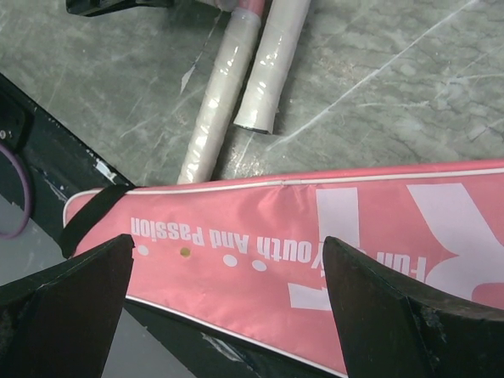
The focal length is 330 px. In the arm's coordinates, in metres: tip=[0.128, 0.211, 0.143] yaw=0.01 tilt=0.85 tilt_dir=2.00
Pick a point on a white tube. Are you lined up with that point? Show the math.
White tube: at (288, 14)
Going straight down, the gripper lands at: (290, 213)
Gap right in the picture ≈ -0.007 m
Gap up in the picture ≈ 0.140 m
Picture right, in the arm's axes = (cos(yaw), sin(yaw)) = (cos(0.01), sin(0.01)) = (1.000, 0.010)
Picture up, in the arm's axes = (-sin(yaw), cos(yaw)) = (-0.010, 1.000)
Move = gap right × picture right + gap up × picture up = -0.007 × (1.000, 0.010) + 0.140 × (-0.010, 1.000) = (-0.008, 0.140) m
Goal = tip + move = (0.128, 0.211) + (-0.008, 0.140) = (0.120, 0.351) m
Distance to move = √((-0.008)² + 0.140²) = 0.140 m
Lined up (within 0.02 m)? 0.140 ≥ 0.02, so no
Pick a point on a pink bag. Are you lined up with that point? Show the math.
Pink bag: at (227, 252)
Going straight down, the gripper lands at: (290, 213)
Gap right in the picture ≈ -0.049 m
Gap up in the picture ≈ -0.035 m
Picture right, in the arm's axes = (cos(yaw), sin(yaw)) = (cos(0.01), sin(0.01)) = (1.000, 0.010)
Picture up, in the arm's axes = (-sin(yaw), cos(yaw)) = (-0.010, 1.000)
Move = gap right × picture right + gap up × picture up = -0.049 × (1.000, 0.010) + (-0.035) × (-0.010, 1.000) = (-0.049, -0.035) m
Goal = tip + move = (0.128, 0.211) + (-0.049, -0.035) = (0.079, 0.176) m
Distance to move = √((-0.049)² + (-0.035)²) = 0.060 m
Lined up (within 0.02 m)? 0.060 ≥ 0.02, so no
